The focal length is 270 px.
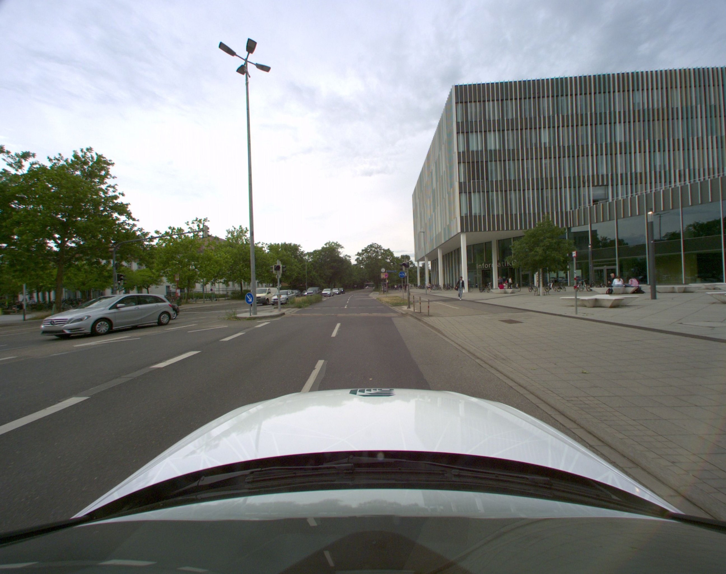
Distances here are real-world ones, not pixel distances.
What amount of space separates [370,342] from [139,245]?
25411 mm

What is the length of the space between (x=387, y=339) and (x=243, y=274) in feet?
134

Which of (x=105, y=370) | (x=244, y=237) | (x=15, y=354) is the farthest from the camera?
(x=244, y=237)

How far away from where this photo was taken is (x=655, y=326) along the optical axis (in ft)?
23.4

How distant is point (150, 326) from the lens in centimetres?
1328

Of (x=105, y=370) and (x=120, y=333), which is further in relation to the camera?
(x=120, y=333)

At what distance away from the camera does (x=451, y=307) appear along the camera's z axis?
1632cm

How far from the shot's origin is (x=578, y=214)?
115 ft

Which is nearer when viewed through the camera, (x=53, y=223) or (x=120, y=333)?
(x=120, y=333)

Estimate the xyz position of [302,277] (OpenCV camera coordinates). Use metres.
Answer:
(-17.28, -2.09, 71.37)

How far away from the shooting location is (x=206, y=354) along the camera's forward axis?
21.9 ft

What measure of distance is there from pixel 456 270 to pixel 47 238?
54975 millimetres

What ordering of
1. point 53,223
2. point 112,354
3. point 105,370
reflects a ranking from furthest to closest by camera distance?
1. point 53,223
2. point 112,354
3. point 105,370

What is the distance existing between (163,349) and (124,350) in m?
1.24

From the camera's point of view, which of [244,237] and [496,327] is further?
[244,237]

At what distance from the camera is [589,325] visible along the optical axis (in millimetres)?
7926

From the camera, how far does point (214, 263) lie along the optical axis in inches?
1362

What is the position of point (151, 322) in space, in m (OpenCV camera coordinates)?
(-9.76, 1.65, 12.24)

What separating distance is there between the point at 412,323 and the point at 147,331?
35.0ft

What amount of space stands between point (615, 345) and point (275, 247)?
61.3 meters

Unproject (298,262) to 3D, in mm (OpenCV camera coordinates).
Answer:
(-19430, -6291, 75648)

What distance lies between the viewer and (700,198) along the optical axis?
26.5 m

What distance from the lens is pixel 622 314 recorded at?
31.0 ft
